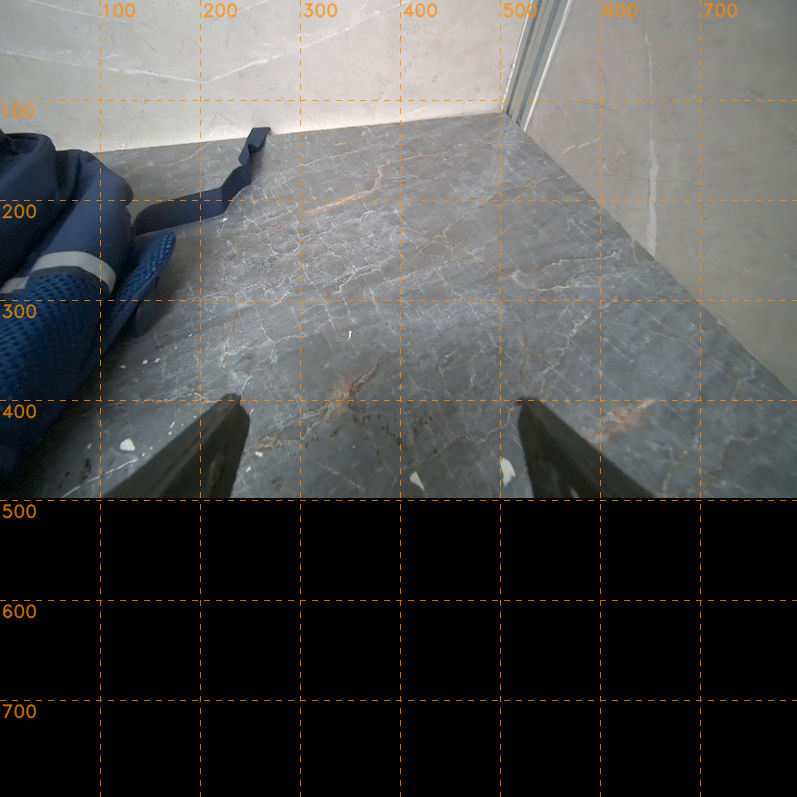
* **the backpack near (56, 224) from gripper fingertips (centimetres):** 24
